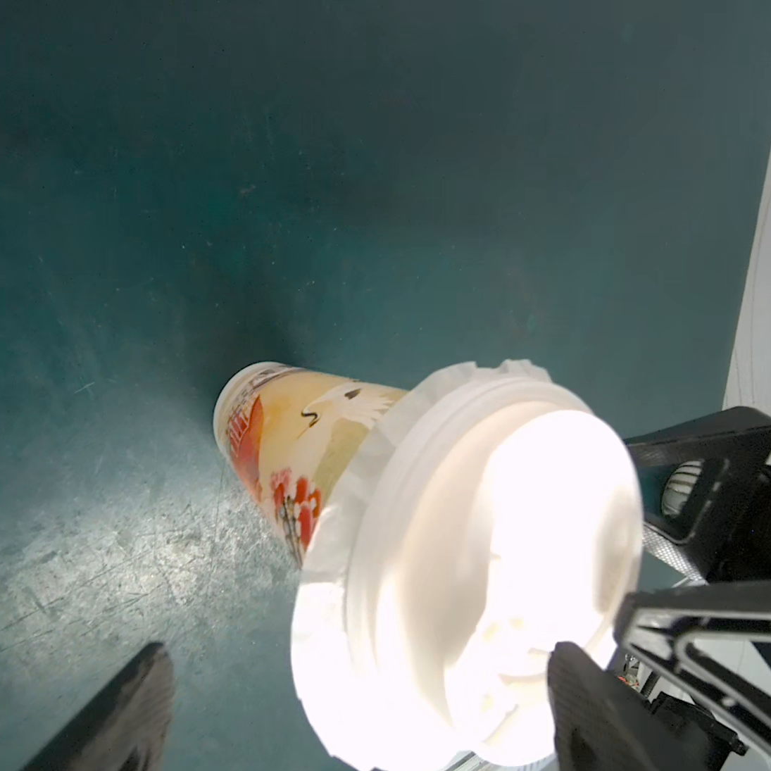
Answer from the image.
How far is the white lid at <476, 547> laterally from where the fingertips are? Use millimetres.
24 mm right or so.
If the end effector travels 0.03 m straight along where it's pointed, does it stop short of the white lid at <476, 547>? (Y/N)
N.
